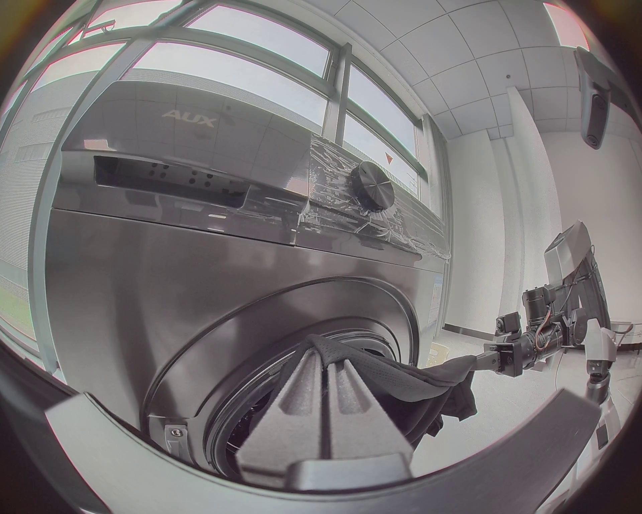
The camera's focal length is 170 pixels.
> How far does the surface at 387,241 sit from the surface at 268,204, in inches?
Close to 5.9 inches.
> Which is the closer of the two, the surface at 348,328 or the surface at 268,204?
The surface at 268,204 is nearer the lens.
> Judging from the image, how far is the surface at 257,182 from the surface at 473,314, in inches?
About 98.9 inches, straight-line.
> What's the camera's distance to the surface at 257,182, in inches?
That's 4.5 inches.
